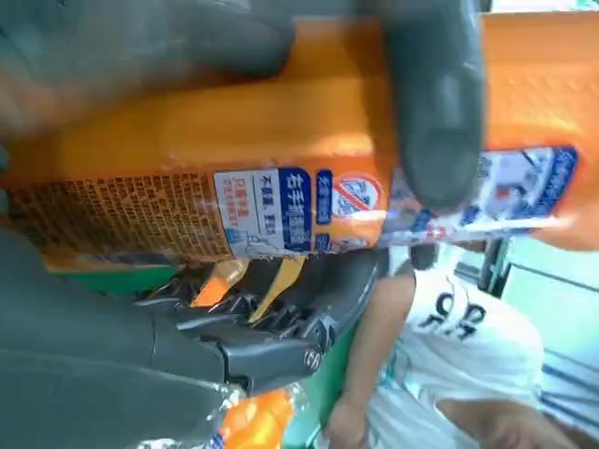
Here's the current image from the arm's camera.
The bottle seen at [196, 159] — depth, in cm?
~10.3cm

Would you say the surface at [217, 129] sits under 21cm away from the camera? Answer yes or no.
yes

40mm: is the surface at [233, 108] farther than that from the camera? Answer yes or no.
yes

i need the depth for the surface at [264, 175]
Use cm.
~10.5cm

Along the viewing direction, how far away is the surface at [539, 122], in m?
~0.102m

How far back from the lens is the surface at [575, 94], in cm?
~10.1cm

